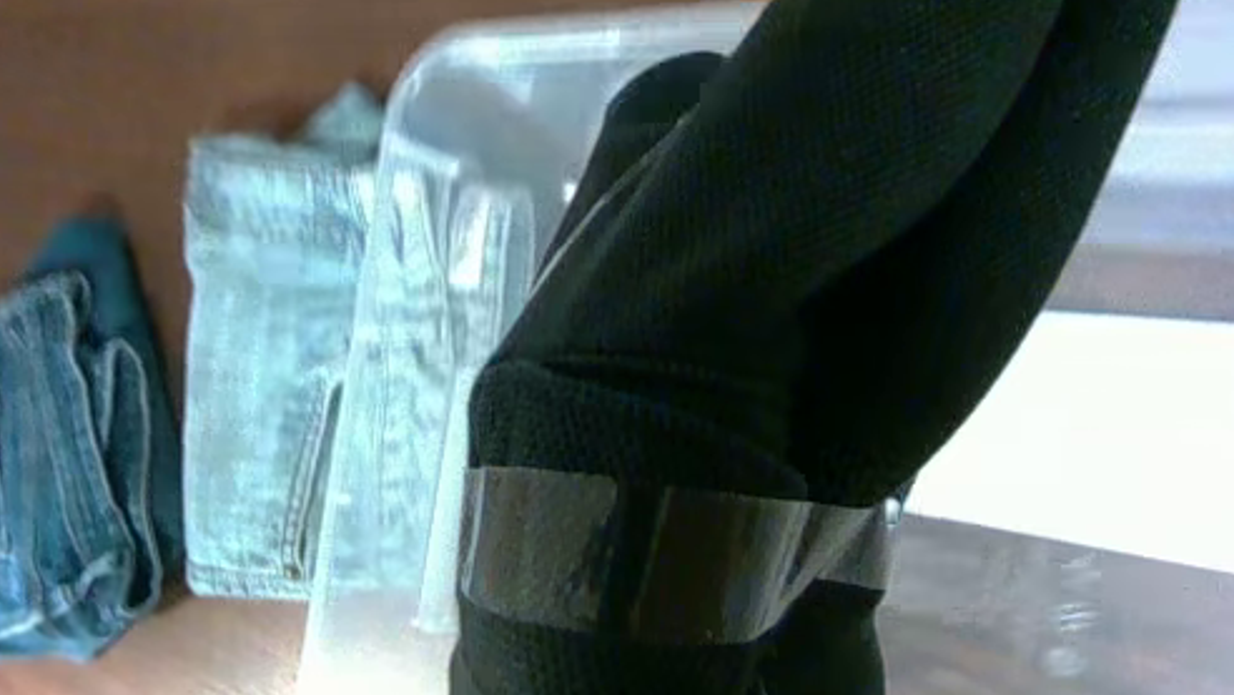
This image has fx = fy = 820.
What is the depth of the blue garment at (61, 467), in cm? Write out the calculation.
Actual size ≈ 26.9 cm
Edge pixels: (54, 235), (68, 656)
Size in pixels = √((68 - 54)² + (656 - 235)²) = 421 px
Distance from the camera = focal length × actual size / size in pixels = 820 × 26.9 / 421 = 52.4 cm
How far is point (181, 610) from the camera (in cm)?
49.5
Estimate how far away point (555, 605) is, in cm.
6.6
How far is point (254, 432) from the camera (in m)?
0.415
